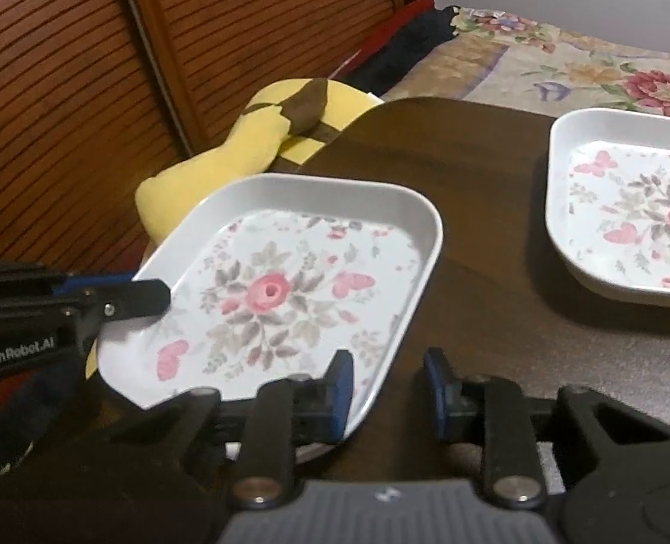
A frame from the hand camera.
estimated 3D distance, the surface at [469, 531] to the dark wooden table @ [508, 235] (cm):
16.2
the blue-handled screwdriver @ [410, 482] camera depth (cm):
no blue-handled screwdriver visible
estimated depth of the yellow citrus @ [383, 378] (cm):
can't see any yellow citrus
